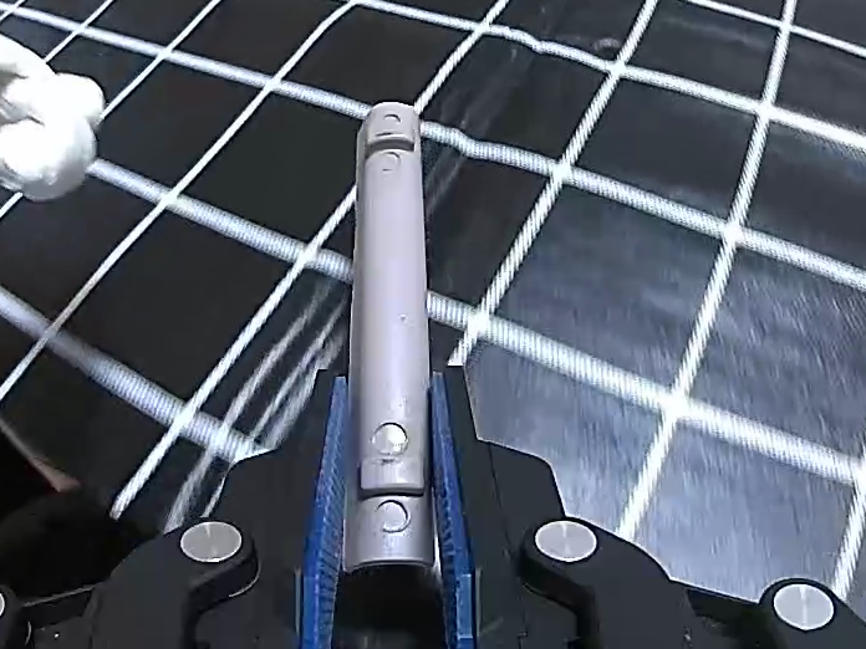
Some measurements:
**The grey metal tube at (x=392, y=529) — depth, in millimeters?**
About 103 mm from the camera.

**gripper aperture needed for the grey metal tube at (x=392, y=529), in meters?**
Close to 0.013 m.

